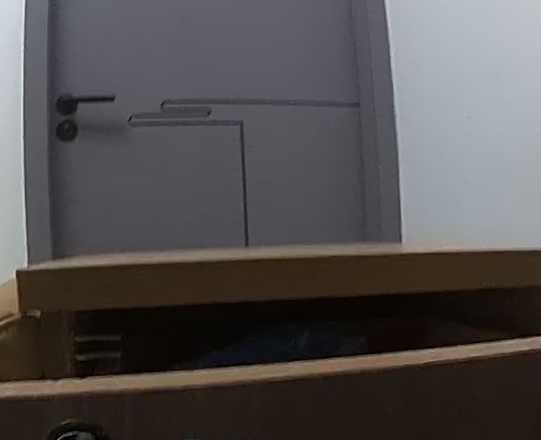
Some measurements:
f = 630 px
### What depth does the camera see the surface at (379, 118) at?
roughly 63 in

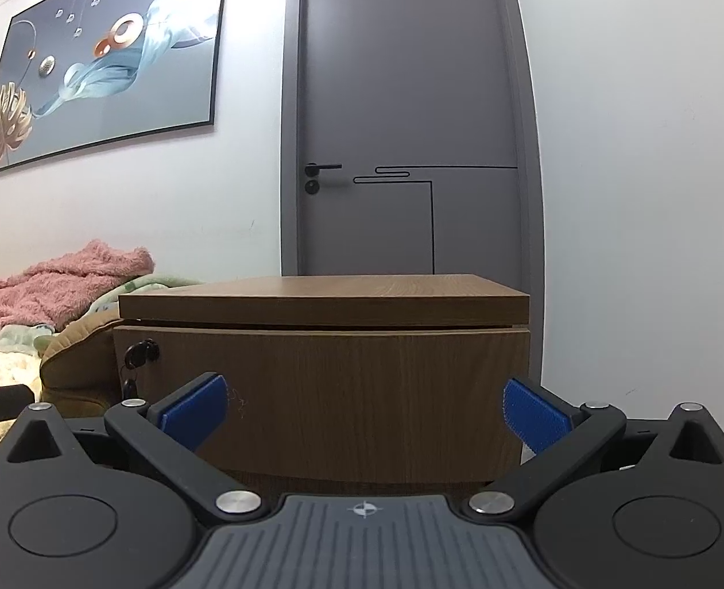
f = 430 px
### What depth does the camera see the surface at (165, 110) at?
roughly 56 in

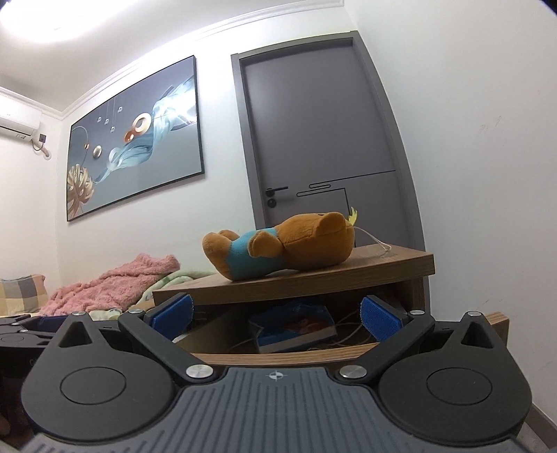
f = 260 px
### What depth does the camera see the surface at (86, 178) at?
roughly 66 in

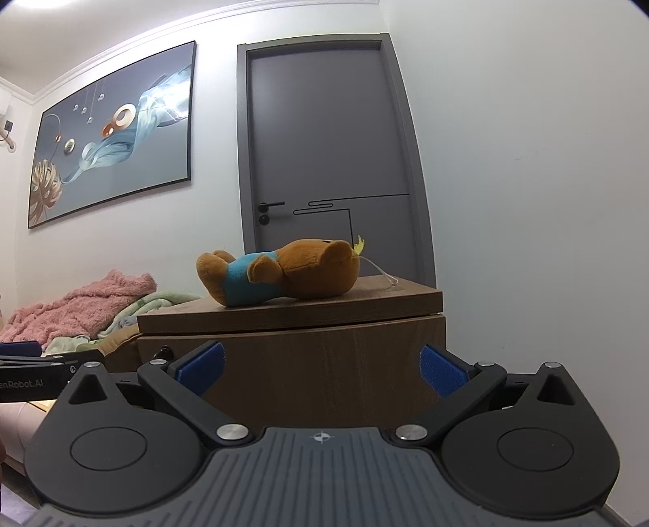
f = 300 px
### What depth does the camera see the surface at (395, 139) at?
roughly 58 in

